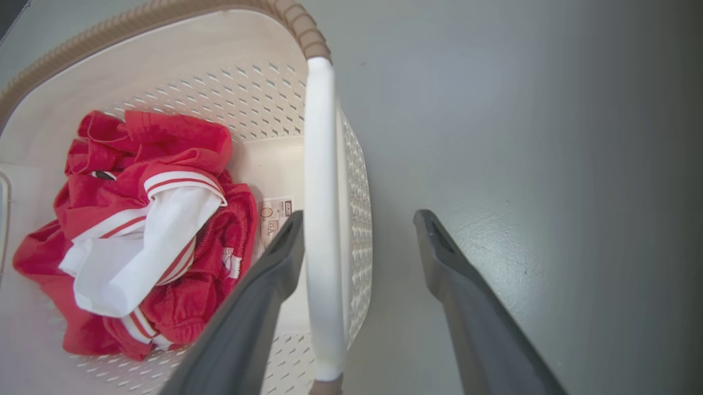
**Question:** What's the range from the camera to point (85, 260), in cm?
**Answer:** 16.6

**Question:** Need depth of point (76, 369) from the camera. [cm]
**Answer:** 18.4

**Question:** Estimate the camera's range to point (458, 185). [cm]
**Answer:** 21.5

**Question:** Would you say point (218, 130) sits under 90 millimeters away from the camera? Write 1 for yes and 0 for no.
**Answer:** 0

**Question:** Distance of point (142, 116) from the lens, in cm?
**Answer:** 18.8

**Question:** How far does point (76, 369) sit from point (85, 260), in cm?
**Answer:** 9.5

